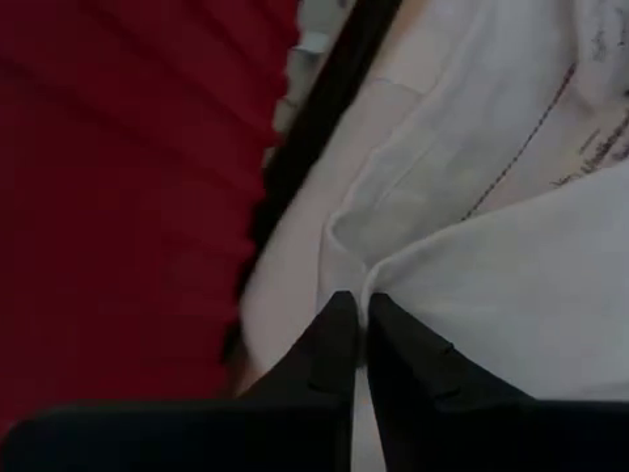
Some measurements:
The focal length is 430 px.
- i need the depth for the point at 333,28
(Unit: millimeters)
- 275mm
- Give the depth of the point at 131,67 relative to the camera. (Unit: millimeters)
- 170mm
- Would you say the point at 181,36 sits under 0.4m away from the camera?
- yes
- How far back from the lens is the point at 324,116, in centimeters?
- 27cm
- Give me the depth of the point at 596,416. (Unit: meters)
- 0.03m
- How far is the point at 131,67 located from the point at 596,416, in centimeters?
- 19cm
